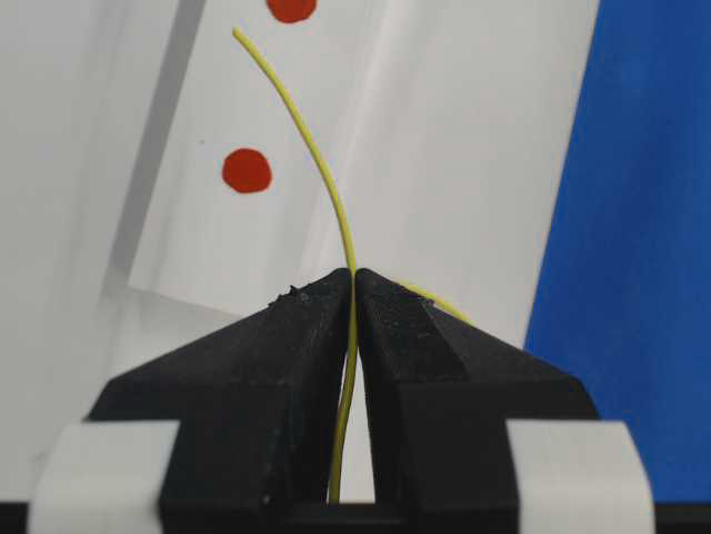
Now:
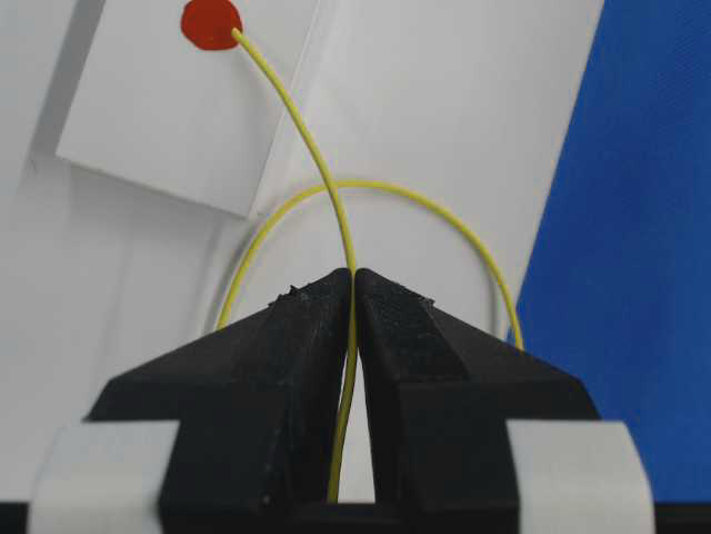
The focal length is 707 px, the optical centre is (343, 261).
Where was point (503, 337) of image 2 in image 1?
hidden
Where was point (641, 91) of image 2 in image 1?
[613, 188]
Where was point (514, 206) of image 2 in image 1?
[509, 296]
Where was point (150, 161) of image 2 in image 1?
[203, 286]
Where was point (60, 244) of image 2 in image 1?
[132, 355]
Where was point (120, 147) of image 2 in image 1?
[178, 277]
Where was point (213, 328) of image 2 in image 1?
hidden
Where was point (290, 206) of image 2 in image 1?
hidden
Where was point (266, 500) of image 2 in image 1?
on the gripper
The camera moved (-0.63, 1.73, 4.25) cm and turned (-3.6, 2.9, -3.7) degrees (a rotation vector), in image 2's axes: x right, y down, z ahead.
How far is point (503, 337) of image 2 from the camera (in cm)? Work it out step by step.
In image 1: hidden, so can't triangulate
Estimated depth ≈ 22.9 cm
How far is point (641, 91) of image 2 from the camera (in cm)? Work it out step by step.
In image 1: (613, 188)
Lens distortion: small
Corrected for the turn = (613, 188) rotated by (3.6, -2.9, 3.7) degrees = (580, 161)
Shift in y = 161 − 91 = 70 px
Pixels from centre = 161 − 261 = -100 px
Depth = (focal length × move down − pixels from centre × move ahead) / shift = (707 × 1.73 − (-100) × 4.25) / 70 = (1223.11 − (-425)) / 70 = 1648.11 / 70 = 23.5 cm
